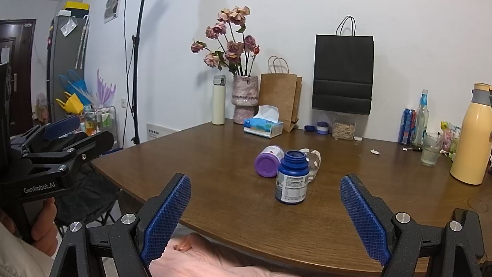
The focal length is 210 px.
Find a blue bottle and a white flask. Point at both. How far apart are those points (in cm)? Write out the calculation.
Blue bottle: at (292, 177), depth ≈ 37.5 cm
White flask: at (218, 94), depth ≈ 97.5 cm
Offset in the image plane ≈ 34.6 cm
Depth offset = 97.5 - 37.5 = 60.0 cm
Distance = √(offset in the image plane² + depth offset²) = √(34.6² + 60.0²) = 69.3 cm
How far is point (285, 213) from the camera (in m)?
0.358
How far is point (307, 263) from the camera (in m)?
0.237
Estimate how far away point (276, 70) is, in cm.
104.2
